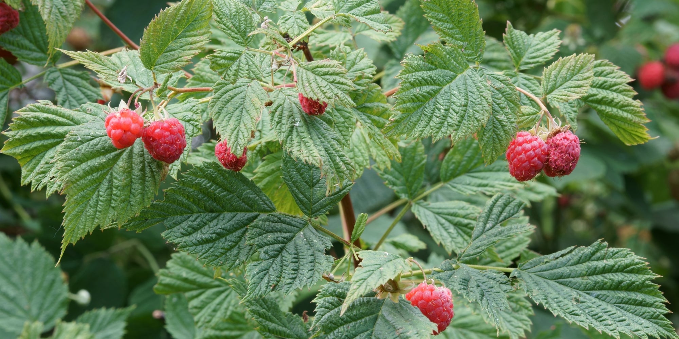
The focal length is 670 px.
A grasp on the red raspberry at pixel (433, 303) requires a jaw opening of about 2.0 cm.
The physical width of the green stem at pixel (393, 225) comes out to 0.2 cm.
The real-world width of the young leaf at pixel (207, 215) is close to 4.3 cm.
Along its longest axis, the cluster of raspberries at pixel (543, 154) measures 3.0 cm.
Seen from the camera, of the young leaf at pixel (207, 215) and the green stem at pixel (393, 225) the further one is the green stem.
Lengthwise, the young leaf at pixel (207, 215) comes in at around 6.1 cm.
